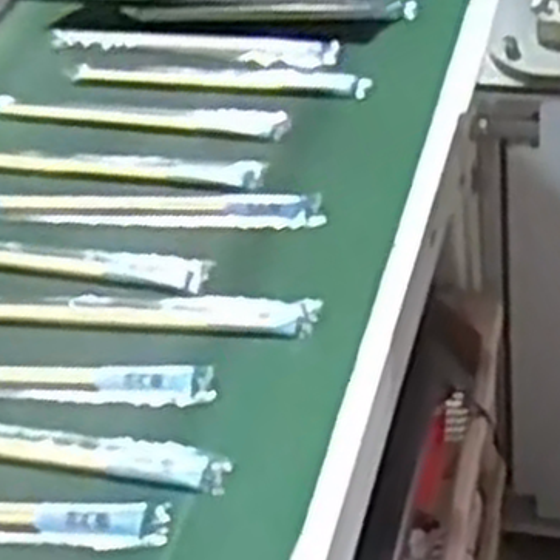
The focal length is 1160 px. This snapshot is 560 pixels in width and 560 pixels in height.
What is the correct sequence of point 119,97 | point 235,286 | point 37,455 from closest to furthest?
1. point 37,455
2. point 235,286
3. point 119,97

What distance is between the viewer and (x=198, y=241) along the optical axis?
71.4 centimetres

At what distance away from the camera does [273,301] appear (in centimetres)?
65.1

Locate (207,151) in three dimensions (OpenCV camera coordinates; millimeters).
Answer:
(-47, -84, 779)

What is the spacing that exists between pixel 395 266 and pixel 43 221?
0.231 meters

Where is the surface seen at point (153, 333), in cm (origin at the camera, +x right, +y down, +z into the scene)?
(-7.0, 3.0, 65.2)

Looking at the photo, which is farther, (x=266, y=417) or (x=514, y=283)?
(x=514, y=283)

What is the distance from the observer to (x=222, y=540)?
0.551 m

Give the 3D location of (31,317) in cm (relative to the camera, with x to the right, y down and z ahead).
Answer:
(-14.1, 2.2, 68.2)

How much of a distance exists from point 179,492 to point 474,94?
0.382m

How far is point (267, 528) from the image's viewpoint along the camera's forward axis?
55.5 centimetres

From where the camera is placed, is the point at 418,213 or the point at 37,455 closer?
the point at 37,455

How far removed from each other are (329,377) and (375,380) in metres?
0.025

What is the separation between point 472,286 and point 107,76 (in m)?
0.308

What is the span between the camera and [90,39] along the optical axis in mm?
892

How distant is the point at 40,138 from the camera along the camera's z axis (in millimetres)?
809

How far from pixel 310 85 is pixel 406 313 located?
0.709ft

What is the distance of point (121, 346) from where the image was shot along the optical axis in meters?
0.650

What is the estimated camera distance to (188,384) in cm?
62.8

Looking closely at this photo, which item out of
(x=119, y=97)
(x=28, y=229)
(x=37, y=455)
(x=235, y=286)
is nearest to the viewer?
(x=37, y=455)

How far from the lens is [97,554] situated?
55.1cm

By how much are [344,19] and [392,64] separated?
0.082m

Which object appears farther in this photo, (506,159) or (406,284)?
(506,159)
